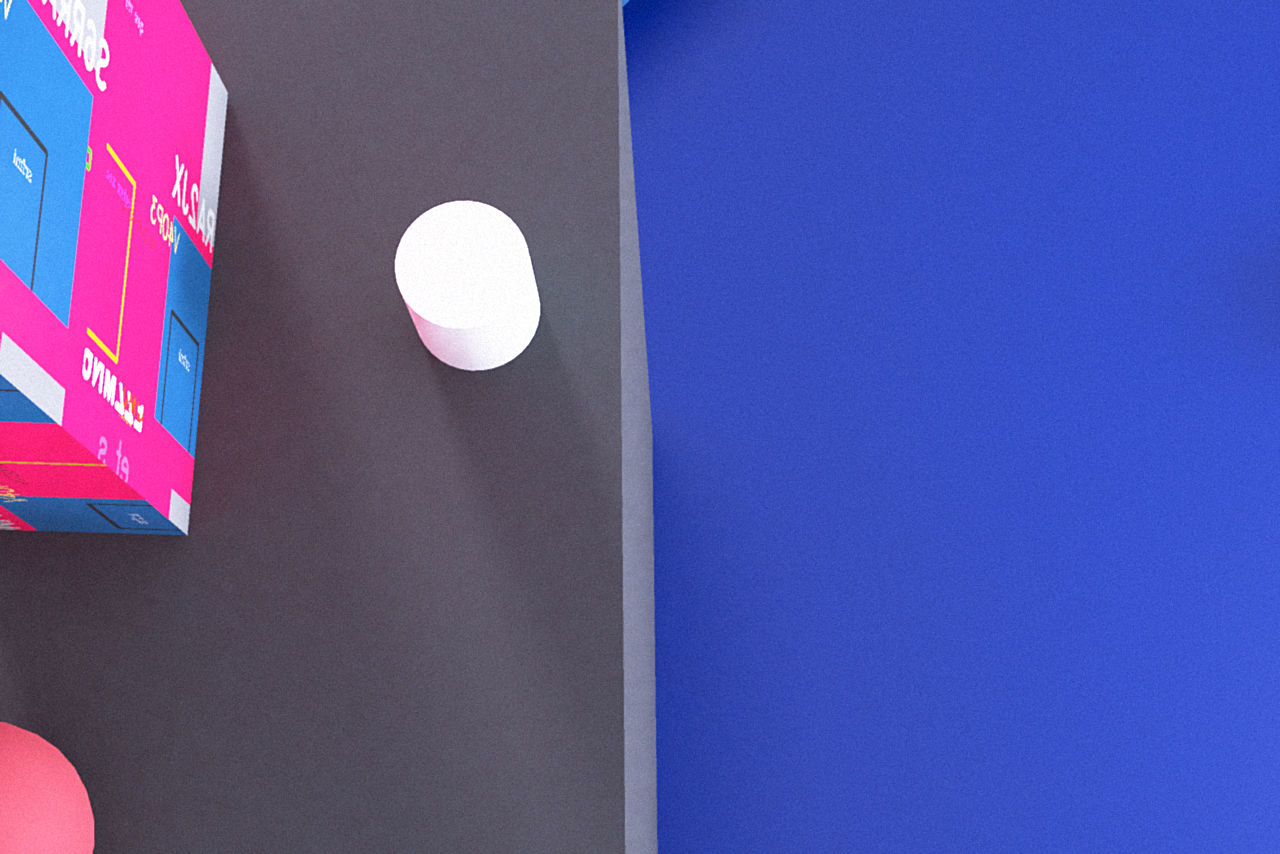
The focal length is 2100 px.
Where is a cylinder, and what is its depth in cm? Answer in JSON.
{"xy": [468, 284], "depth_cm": 36.9}
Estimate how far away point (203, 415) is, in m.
0.392
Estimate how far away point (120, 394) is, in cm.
33.9
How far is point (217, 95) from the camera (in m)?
0.399
